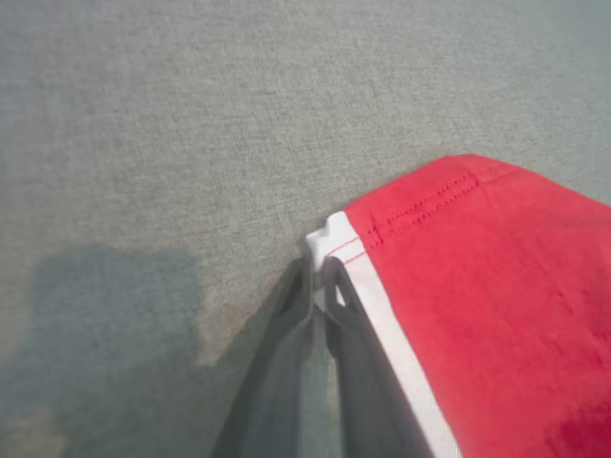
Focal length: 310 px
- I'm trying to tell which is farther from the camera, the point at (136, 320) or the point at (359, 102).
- The point at (359, 102)
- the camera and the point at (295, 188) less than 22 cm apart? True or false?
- True
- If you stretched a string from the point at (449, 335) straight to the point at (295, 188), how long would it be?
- 7.8 cm
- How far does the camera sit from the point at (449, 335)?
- 11.2 cm
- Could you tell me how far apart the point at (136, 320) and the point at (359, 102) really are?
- 10.8 cm
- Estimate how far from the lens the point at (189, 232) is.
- 8.9 cm
